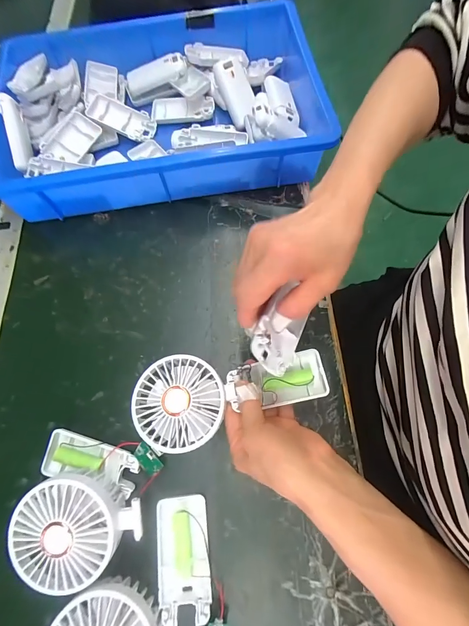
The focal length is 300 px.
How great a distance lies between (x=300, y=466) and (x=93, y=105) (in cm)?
55.4

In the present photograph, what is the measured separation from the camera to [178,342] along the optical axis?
0.348 metres

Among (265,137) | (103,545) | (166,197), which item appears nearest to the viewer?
(103,545)

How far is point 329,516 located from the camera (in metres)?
0.216

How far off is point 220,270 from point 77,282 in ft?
0.601

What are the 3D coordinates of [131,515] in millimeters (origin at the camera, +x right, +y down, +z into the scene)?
(-88, 173, 258)

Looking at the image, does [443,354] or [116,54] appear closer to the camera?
[443,354]

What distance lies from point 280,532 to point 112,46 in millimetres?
695

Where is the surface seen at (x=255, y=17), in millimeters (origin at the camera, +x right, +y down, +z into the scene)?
(32, -445, 455)

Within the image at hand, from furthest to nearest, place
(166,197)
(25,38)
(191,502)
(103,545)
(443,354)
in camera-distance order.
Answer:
(25,38) > (166,197) > (191,502) > (103,545) > (443,354)

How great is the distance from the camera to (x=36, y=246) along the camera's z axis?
1.328 feet

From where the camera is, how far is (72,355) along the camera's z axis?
0.350 metres

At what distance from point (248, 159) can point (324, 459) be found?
32.4 centimetres

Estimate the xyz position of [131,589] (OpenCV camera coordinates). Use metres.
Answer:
(-0.084, 0.226, 0.247)

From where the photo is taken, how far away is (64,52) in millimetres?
480

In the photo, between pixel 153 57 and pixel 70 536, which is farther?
pixel 153 57

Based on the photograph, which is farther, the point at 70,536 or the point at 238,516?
the point at 238,516

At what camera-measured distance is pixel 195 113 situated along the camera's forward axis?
472 millimetres

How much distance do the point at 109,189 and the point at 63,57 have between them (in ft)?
0.991

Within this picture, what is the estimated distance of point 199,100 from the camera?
1.532 ft

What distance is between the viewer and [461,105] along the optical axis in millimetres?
249

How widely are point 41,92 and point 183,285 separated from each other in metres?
0.366

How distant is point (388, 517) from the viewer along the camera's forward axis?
0.230 m
